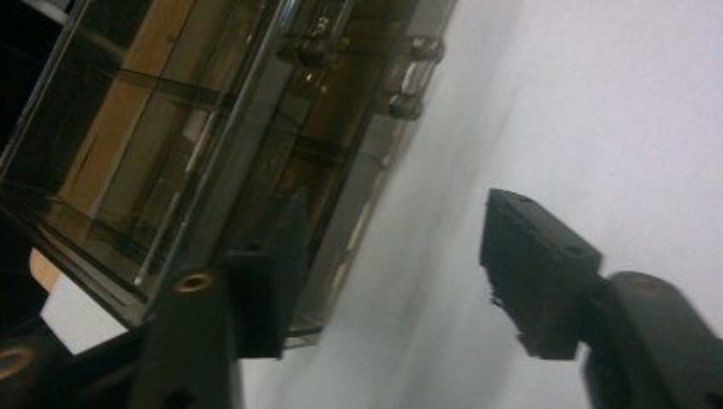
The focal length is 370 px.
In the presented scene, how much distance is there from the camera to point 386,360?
180mm

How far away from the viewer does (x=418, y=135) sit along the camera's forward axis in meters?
0.201

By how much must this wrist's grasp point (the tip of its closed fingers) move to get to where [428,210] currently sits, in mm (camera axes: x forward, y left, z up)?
(76, -25, 5)

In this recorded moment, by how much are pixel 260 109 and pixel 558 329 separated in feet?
0.352

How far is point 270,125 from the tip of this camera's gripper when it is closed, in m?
0.059

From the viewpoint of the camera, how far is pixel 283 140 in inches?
5.56

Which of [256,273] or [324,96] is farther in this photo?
[324,96]

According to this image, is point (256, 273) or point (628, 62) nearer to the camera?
point (256, 273)

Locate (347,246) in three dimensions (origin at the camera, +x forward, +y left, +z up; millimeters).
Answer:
(200, 8, -22)

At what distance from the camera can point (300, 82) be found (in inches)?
5.41

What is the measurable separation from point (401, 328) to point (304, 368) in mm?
59

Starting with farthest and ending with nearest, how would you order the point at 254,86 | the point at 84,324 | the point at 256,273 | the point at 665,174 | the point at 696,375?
the point at 84,324 → the point at 665,174 → the point at 254,86 → the point at 256,273 → the point at 696,375

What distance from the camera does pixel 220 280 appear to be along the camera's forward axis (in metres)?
0.072

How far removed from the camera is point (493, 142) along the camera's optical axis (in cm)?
18.4

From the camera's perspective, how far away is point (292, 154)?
5.81 inches

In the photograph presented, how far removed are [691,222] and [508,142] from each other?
7.8cm

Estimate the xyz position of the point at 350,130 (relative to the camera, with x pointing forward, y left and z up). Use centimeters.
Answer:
(16.9, 0.5, 3.4)

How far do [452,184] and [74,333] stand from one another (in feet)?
0.967

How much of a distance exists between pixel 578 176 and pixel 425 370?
0.113m

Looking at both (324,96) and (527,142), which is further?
(527,142)

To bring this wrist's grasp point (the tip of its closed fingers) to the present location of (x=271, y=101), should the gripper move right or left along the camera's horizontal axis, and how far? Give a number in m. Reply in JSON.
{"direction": "left", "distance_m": 0.041}

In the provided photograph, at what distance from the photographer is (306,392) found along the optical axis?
0.633ft

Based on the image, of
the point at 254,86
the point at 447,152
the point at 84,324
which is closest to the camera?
the point at 254,86

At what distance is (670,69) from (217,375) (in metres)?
0.207

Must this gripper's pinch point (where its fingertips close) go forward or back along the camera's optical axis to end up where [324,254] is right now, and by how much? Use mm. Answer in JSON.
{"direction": "forward", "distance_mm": 69}

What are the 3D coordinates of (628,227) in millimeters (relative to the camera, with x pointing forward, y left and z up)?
(153, -111, -9)

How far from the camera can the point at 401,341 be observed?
0.589ft
